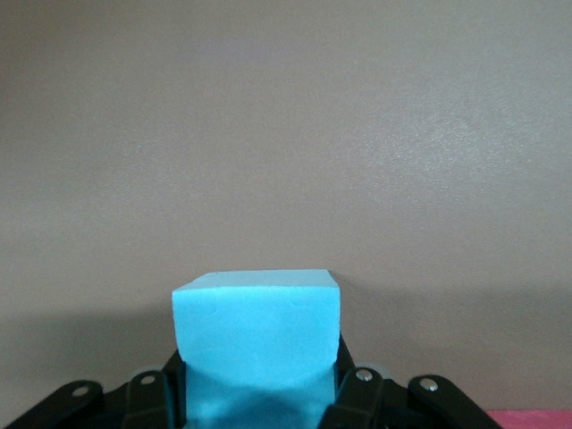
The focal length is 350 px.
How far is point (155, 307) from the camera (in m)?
0.186
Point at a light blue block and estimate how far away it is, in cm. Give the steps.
Pixel: (256, 332)
Edge pixels: (179, 349), (337, 349)
Apparent span = 337 - 179 = 158 px
Physical span ≈ 5.7 cm
Distance from the camera = focal length × physical span / apparent span = 350 × 5.7 / 158 = 12.6 cm
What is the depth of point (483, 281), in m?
0.178
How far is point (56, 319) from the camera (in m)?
0.189
